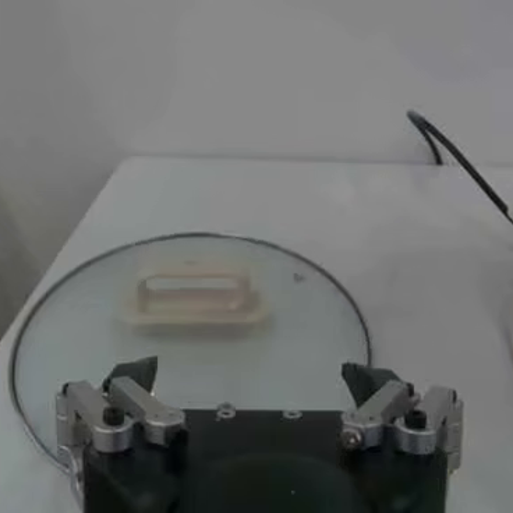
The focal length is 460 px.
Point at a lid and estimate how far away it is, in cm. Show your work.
Location: (213, 301)
Endpoints: (12, 360), (356, 306)
Size in pixels = √((356 − 12)² + (360 − 306)²) = 348 px
Actual size ≈ 28.0 cm
Depth = focal length × actual size / size in pixels = 460 × 28.0 / 348 = 37.0 cm
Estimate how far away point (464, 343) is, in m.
0.368
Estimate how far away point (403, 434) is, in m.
0.142
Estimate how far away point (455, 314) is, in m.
0.396
